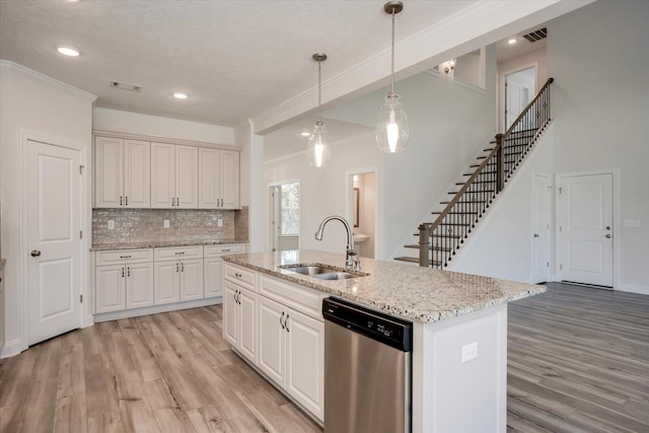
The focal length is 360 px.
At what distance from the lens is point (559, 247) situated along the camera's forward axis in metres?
6.72

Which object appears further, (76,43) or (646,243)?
(646,243)

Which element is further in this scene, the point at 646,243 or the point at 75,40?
the point at 646,243

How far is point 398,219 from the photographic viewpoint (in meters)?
5.96

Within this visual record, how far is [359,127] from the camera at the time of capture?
5.48 metres

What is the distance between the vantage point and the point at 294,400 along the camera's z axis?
7.89ft

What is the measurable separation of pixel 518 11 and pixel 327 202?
4.85 meters

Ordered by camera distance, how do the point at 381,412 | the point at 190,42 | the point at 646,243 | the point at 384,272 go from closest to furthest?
the point at 381,412
the point at 384,272
the point at 190,42
the point at 646,243

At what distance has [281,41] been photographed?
9.71 ft

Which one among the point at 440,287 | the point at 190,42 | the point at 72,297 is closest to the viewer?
the point at 440,287

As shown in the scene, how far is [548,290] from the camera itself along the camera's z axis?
19.7 ft

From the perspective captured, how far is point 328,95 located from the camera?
3.81 metres

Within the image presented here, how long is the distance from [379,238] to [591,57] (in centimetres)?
503

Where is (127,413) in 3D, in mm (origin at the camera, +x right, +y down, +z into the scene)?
(-1309, 1306, 2385)

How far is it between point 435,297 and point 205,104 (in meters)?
4.00

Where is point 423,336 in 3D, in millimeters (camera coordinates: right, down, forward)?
(410, 496, 1490)

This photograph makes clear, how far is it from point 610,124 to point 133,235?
7.83 metres

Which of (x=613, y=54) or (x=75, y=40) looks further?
(x=613, y=54)

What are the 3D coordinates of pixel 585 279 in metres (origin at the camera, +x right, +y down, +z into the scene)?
(4.66, 1.12, 6.41)

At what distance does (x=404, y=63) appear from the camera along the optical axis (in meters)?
2.94

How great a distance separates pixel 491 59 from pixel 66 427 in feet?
29.7

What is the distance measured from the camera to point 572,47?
21.7 ft

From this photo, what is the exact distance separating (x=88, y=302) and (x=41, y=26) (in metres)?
2.97
